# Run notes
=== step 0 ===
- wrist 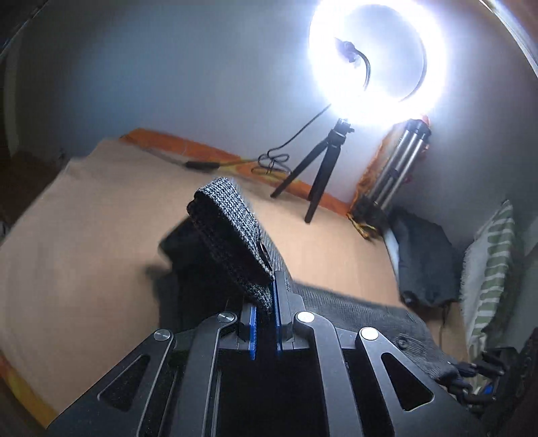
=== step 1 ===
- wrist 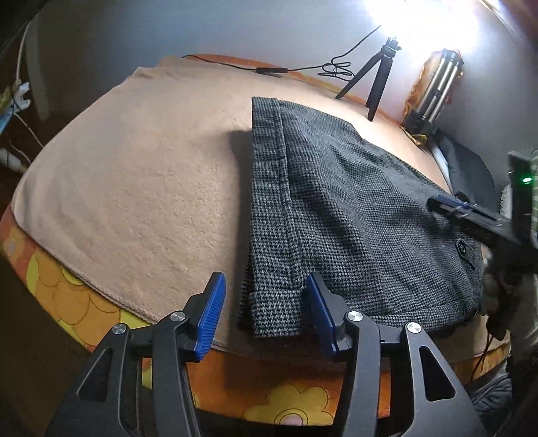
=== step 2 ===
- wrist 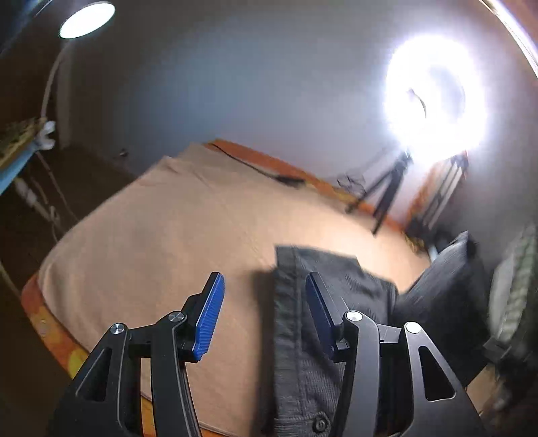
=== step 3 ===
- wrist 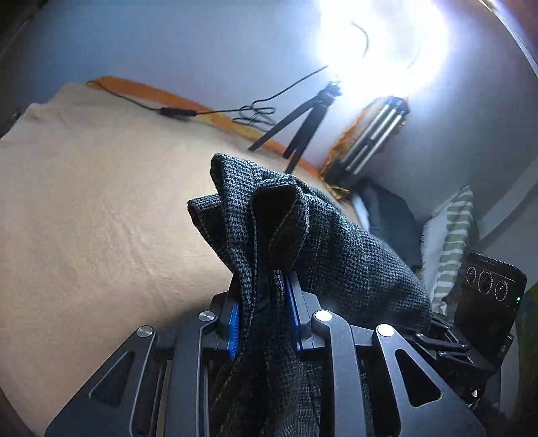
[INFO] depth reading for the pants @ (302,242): 0.114 meters.
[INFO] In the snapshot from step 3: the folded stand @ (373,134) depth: 0.418 meters.
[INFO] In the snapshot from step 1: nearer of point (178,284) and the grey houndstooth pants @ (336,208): Point (178,284).
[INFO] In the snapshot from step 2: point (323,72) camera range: 0.406 meters.
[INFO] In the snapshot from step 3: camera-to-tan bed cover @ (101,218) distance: 0.153 meters.
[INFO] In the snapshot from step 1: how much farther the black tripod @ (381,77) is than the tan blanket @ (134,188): 0.139 meters.
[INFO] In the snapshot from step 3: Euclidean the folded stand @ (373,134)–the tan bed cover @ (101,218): 0.536 meters.
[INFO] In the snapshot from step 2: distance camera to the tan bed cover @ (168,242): 0.271 meters.
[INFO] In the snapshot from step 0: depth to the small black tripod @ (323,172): 0.365 meters.
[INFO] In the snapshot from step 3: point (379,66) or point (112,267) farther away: Point (379,66).
